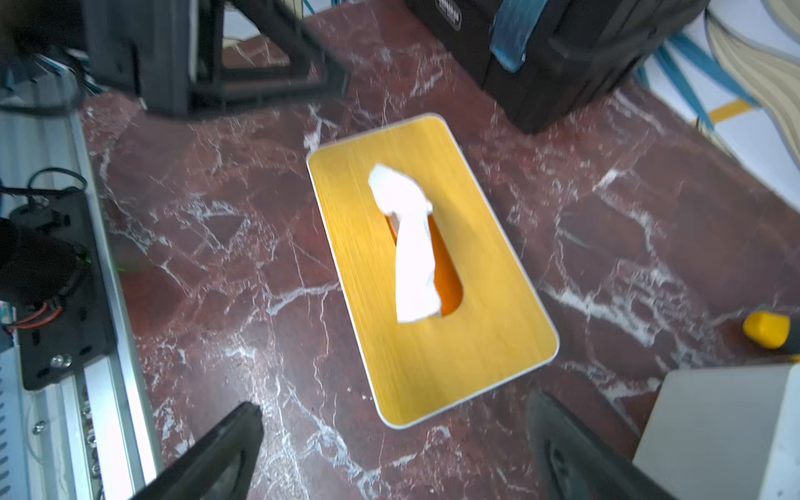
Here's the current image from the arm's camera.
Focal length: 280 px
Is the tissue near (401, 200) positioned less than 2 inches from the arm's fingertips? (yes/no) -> No
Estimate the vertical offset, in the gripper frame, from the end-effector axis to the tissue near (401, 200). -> 1.4 inches up
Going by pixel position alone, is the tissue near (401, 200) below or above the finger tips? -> Above
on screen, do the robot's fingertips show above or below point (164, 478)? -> Above
